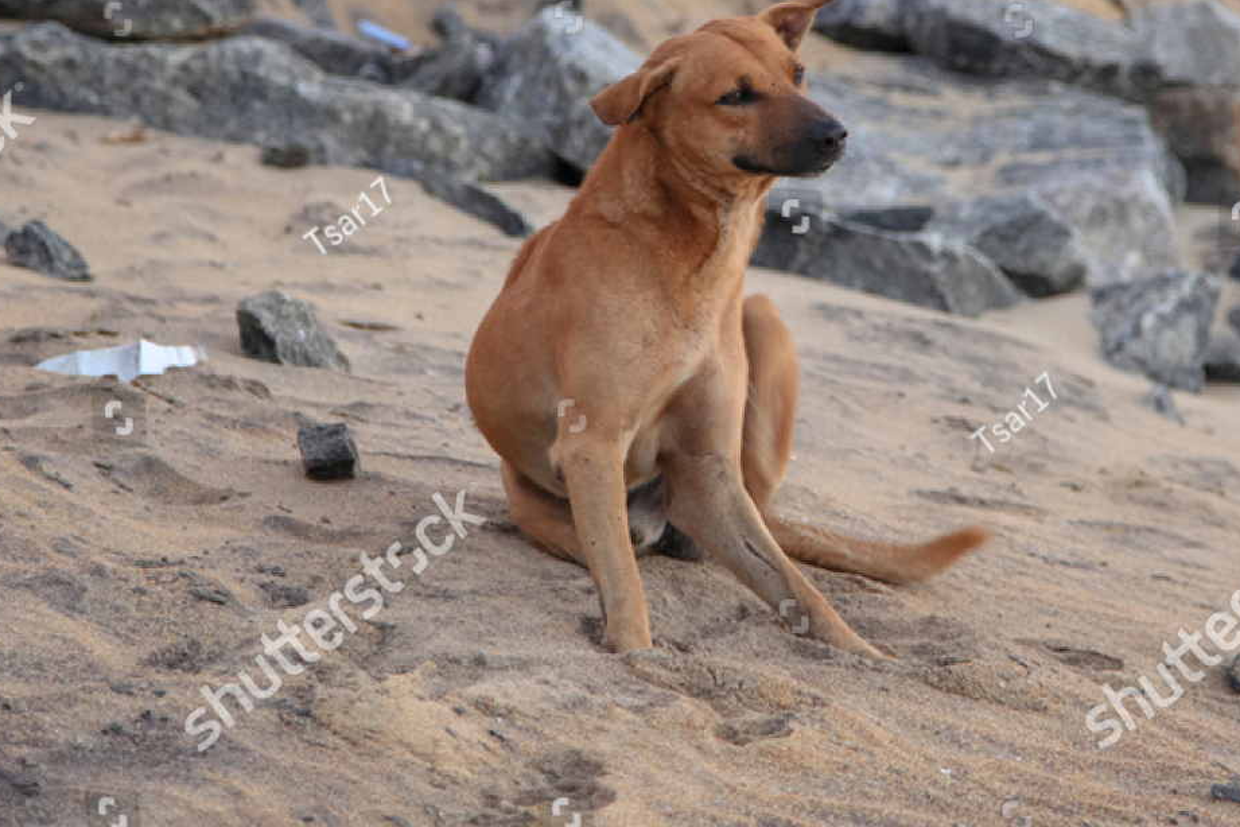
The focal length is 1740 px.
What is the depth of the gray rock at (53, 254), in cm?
632.4
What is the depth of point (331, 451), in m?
4.664
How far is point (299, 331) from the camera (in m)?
5.727
